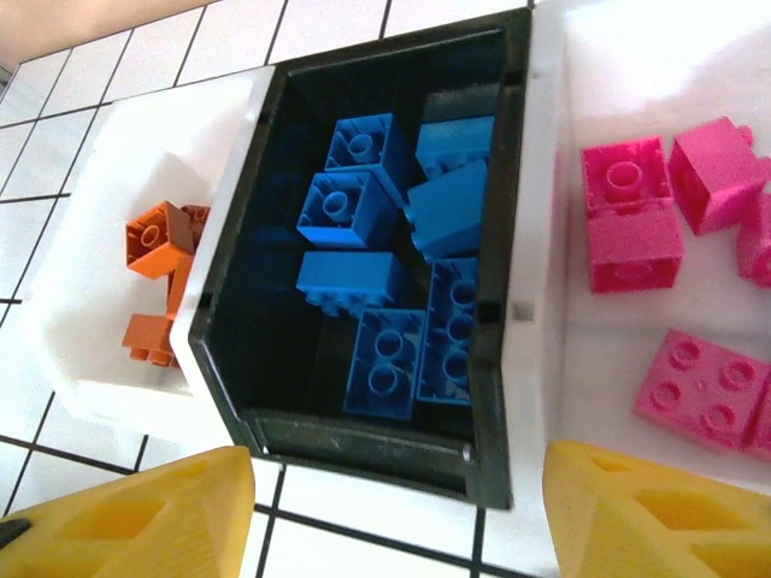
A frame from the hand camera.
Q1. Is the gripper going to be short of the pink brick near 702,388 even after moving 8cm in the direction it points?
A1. no

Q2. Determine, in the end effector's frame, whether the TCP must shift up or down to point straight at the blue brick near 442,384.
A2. down

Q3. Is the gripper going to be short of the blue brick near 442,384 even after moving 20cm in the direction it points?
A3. no

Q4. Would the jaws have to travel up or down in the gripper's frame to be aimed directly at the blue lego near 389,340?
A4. down

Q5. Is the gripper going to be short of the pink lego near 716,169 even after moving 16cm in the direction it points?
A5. no

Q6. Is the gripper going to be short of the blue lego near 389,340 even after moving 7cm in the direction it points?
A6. yes

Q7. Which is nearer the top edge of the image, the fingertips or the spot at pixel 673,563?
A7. the fingertips

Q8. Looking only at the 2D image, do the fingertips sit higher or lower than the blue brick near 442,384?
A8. lower

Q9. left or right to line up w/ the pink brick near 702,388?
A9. right

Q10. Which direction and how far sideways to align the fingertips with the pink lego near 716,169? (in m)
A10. right 0.119m

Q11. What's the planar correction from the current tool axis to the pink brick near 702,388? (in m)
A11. right 0.105m, then down 0.027m

